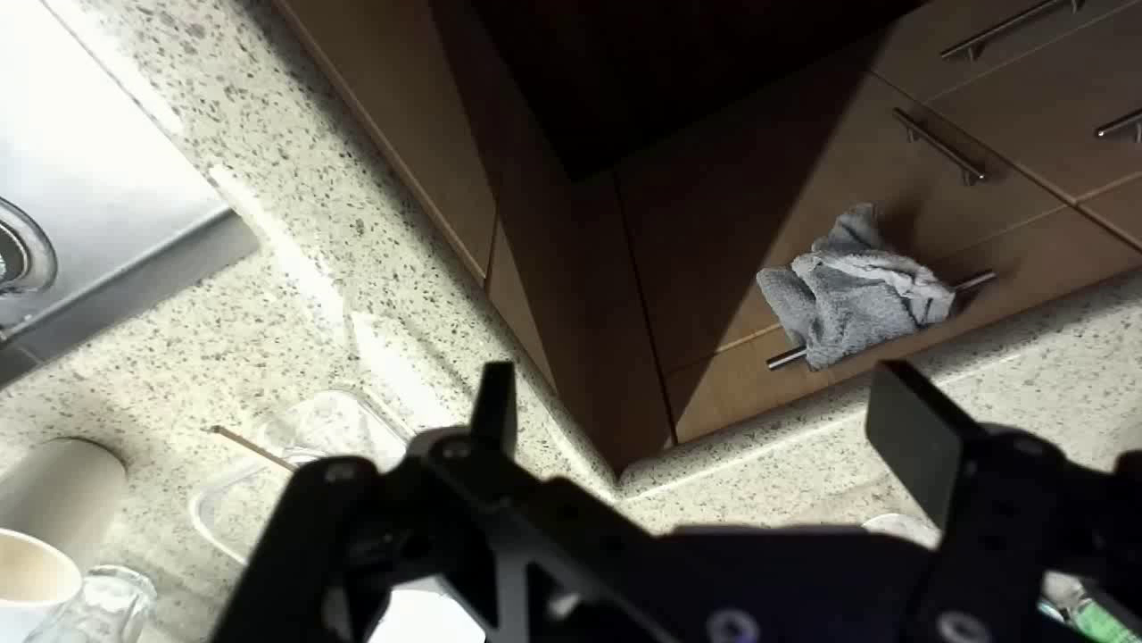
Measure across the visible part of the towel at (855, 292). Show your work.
Real span ~ 12.9 cm
Endpoints: (790, 339), (906, 257)
Apparent span = sqrt((906 - 790)**2 + (339 - 257)**2) = 142 px
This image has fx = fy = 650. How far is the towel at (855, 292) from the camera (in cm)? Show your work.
Depth = focal length * real span / apparent span = 650 * 12.9 / 142 = 59.0 cm
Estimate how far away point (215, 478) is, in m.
0.527
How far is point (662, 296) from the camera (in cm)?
80.9
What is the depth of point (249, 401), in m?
0.492
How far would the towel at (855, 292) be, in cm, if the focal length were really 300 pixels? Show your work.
Depth = focal length * real span / apparent span = 300 * 12.9 / 142 = 27.3 cm
